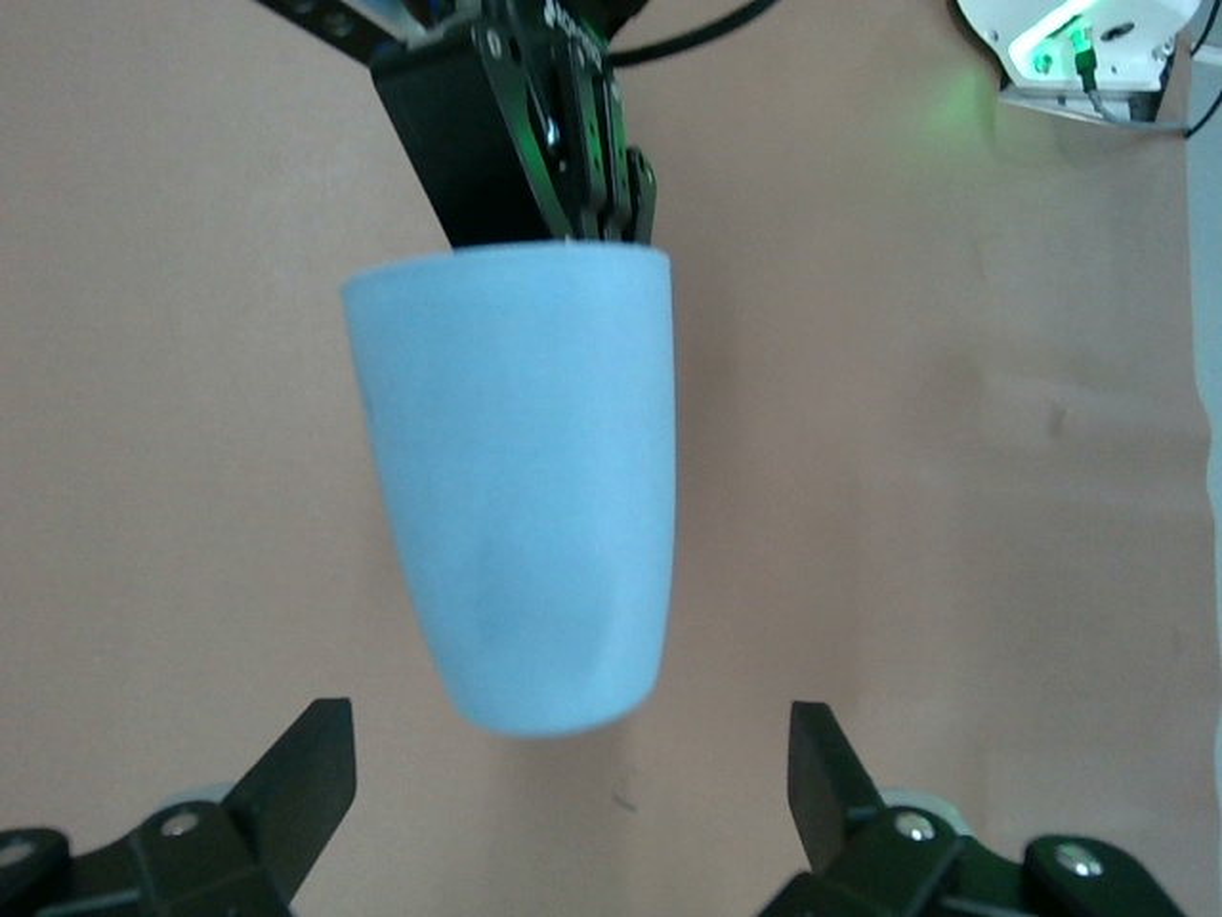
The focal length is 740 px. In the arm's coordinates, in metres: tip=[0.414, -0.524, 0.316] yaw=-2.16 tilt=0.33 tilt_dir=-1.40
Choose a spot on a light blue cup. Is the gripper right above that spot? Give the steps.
Light blue cup: at (516, 363)
Where the gripper would land: (561, 734)
Error right in the picture ≈ -0.013 m
Error up in the picture ≈ 0.083 m
Picture right, in the arm's axes = (cos(yaw), sin(yaw)) = (cos(-2.16), sin(-2.16)) = (-0.556, -0.831)
Picture up, in the arm's axes = (-sin(yaw), cos(yaw)) = (0.831, -0.556)
Move = error right × picture right + error up × picture up = -0.013 × (-0.556, -0.831) + 0.083 × (0.831, -0.556) = (0.076, -0.035) m
Goal = tip + move = (0.414, -0.524) + (0.076, -0.035) = (0.490, -0.559) m
Distance to move = √(0.076² + (-0.035)²) = 0.084 m
Lined up (within 0.02 m)? 0.084 ≥ 0.02, so no
